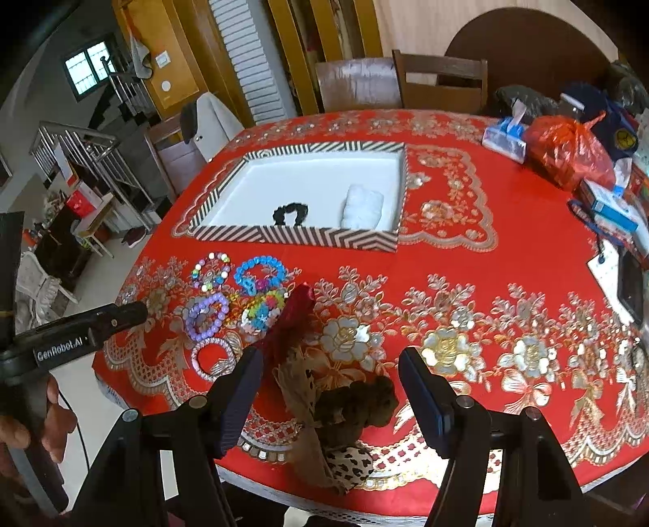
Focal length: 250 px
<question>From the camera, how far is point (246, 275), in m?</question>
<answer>Around 0.32 metres.</answer>
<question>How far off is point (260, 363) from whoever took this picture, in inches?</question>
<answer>About 4 inches.</answer>
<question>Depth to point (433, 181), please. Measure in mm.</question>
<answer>It's about 357 millimetres away.</answer>
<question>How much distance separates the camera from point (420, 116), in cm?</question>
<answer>Roughly 52 centimetres.</answer>
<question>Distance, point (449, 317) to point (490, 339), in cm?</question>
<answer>I'd say 5 centimetres.</answer>
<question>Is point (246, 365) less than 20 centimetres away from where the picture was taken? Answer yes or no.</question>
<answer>Yes</answer>
